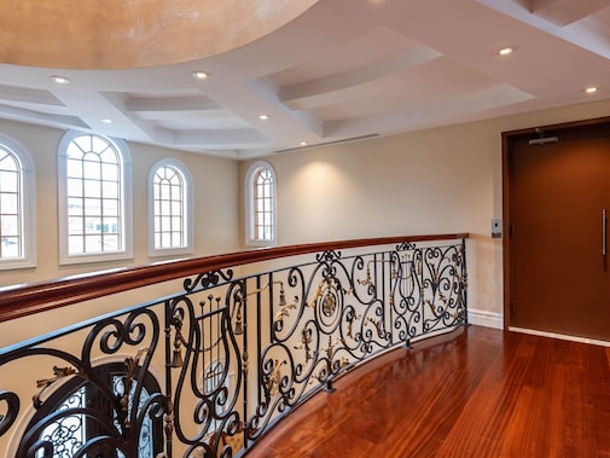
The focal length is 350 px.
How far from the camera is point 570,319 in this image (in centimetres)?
356

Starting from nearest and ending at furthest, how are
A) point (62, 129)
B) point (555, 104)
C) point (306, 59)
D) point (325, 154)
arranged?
point (306, 59) → point (555, 104) → point (62, 129) → point (325, 154)

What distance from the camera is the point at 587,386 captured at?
245cm

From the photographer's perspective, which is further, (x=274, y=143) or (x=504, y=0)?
(x=274, y=143)

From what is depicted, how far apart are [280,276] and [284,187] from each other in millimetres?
1498

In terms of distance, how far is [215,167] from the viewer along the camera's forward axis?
6292 millimetres

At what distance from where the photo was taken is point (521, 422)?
1993 mm

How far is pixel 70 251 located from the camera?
448 centimetres

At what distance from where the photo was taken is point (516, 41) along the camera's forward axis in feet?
7.15

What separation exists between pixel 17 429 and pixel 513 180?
19.0ft

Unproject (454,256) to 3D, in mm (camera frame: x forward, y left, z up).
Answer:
(3892, -1645, -304)

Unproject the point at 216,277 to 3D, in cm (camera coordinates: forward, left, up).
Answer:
(145, 37, -20)

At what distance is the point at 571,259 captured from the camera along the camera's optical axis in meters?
3.55

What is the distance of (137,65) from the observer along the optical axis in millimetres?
2518

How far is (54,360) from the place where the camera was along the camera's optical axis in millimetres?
4323

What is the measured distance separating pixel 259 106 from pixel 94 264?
10.5 ft

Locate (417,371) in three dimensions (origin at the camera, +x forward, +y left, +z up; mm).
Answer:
(2645, -837, -1064)

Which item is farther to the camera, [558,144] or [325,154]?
[325,154]

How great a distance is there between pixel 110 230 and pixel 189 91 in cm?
273

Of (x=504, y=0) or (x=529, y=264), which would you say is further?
(x=529, y=264)

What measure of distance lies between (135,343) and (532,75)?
316 cm

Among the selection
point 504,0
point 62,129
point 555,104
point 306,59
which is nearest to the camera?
point 504,0

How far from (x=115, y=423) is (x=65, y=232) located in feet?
13.3
